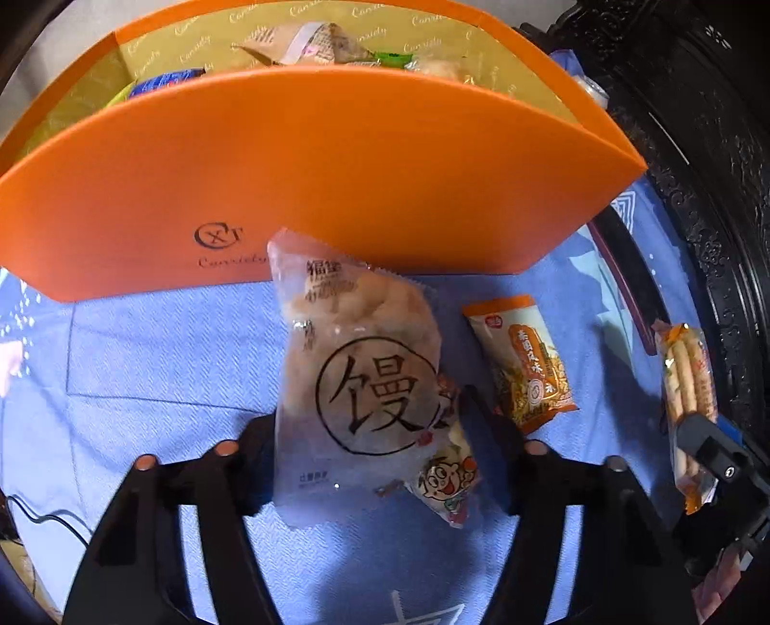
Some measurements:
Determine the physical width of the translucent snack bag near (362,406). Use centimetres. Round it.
5 cm
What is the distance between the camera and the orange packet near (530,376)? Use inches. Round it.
6 in
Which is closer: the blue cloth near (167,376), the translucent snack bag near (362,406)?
the translucent snack bag
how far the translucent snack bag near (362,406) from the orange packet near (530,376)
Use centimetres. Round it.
10 cm
